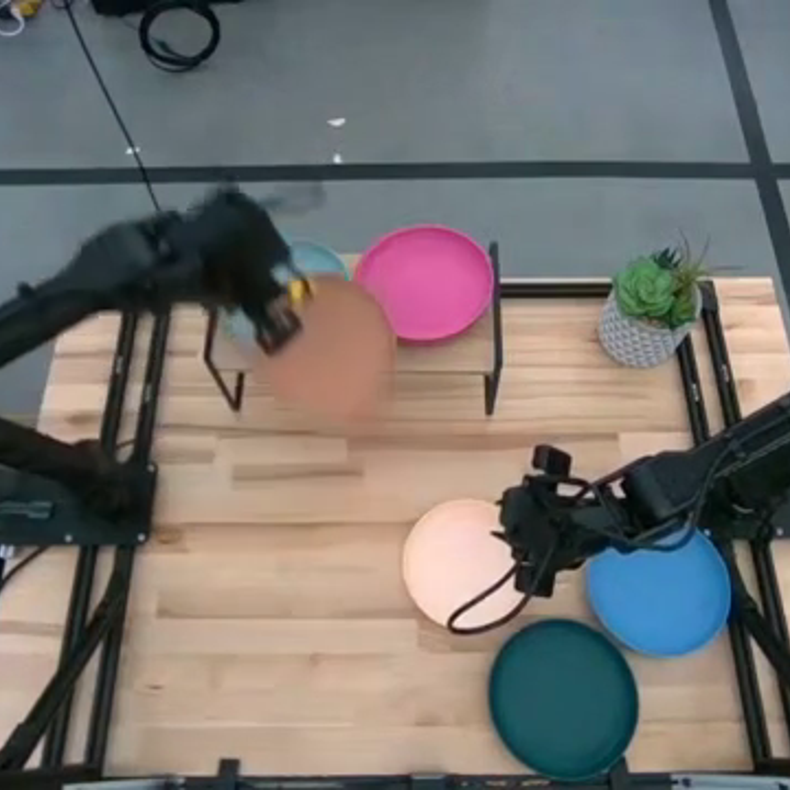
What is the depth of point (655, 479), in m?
0.716
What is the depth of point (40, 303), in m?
0.648
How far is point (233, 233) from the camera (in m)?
0.689
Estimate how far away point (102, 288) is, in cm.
64.5
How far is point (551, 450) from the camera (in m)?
0.861
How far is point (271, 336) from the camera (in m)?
0.801
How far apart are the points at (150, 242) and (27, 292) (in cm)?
12.1
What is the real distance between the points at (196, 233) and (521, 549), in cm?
51.6
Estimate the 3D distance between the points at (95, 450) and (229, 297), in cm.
30.5
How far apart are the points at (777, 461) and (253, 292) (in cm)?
66.3
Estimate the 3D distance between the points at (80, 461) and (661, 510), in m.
0.694
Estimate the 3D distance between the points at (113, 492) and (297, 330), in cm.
35.6
